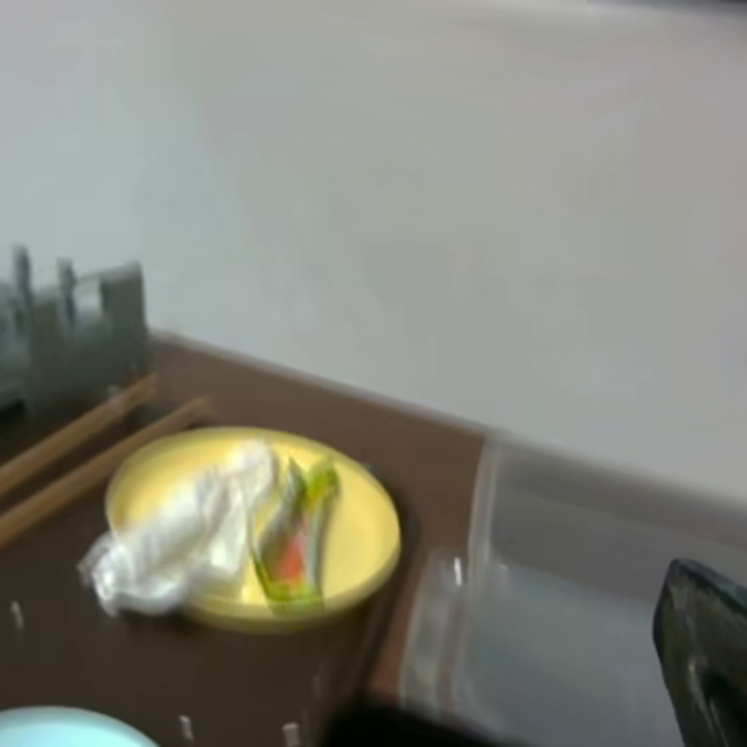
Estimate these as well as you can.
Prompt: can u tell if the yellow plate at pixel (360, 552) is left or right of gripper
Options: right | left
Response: right

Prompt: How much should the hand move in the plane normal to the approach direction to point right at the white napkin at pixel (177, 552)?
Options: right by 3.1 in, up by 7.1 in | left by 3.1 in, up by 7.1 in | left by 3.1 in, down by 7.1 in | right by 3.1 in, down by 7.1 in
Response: left by 3.1 in, down by 7.1 in

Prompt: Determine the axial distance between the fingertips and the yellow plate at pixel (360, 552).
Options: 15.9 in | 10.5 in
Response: 10.5 in

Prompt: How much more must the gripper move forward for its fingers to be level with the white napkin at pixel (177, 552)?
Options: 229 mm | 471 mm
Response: 229 mm

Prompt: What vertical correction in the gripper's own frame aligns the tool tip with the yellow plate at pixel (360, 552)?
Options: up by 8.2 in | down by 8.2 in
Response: down by 8.2 in

